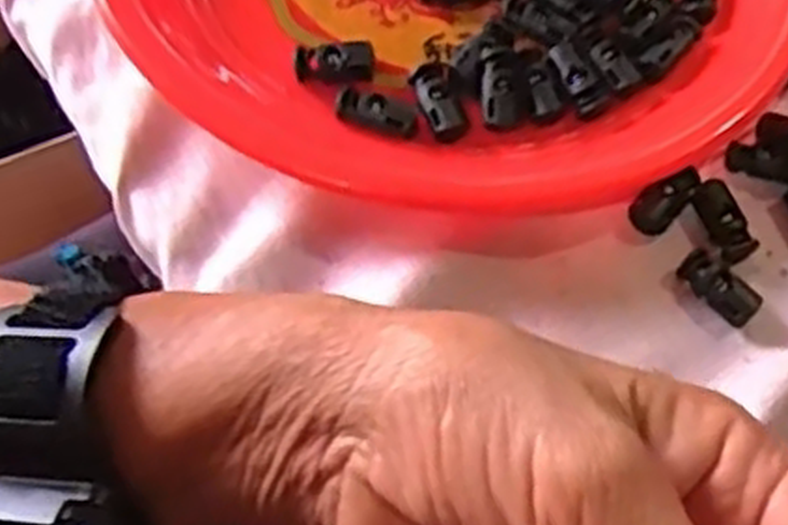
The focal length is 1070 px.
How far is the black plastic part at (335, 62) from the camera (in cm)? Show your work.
Edges: (294, 67), (376, 63)
True size ≈ 2.8 cm
Apparent size = √((376 - 294)² + (67 - 63)²) = 82 px
Distance from the camera = focal length · true size / apparent size = 1070 · 2.8 / 82 = 36.5 cm
